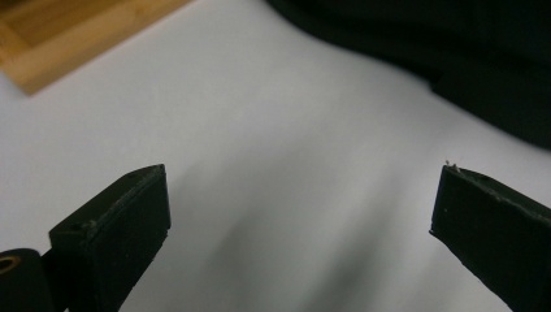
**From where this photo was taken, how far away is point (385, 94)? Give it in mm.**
165

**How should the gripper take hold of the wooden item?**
Pinch it gently by its raised edge

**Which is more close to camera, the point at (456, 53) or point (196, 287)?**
point (196, 287)

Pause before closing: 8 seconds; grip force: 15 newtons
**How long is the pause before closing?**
8 seconds

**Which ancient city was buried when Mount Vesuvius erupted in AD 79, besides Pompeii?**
Herculaneum

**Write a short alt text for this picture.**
Open black gripper above a pale surface

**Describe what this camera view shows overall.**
Two dark gripper fingers reach in from the lower corners over a plain white or pale grey surface. A blurry light-brown wooden object sits at the top left, and a blurry black object covers the top right. Soft shadows fall across the surface between the fingers.

